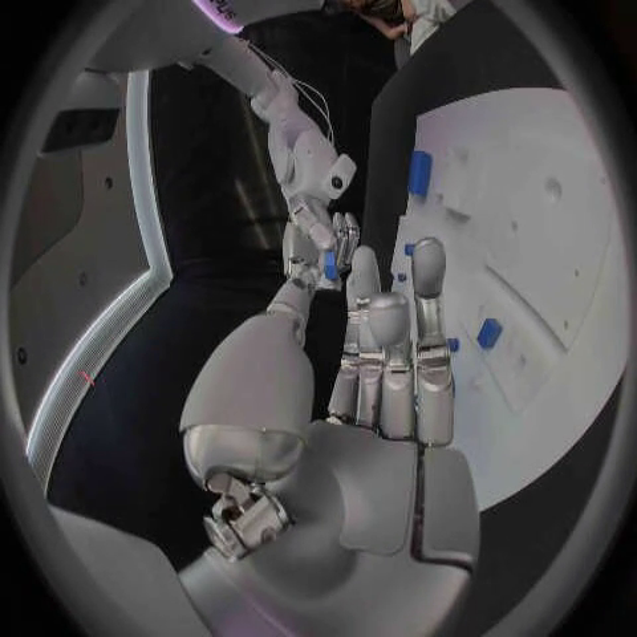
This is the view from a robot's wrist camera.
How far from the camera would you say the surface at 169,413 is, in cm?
roughly 63.4 cm
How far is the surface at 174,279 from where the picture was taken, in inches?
roughly 55.3 in
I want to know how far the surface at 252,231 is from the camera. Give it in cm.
roughly 121.7 cm
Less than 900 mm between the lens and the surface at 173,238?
no
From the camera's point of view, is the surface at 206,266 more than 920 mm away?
yes
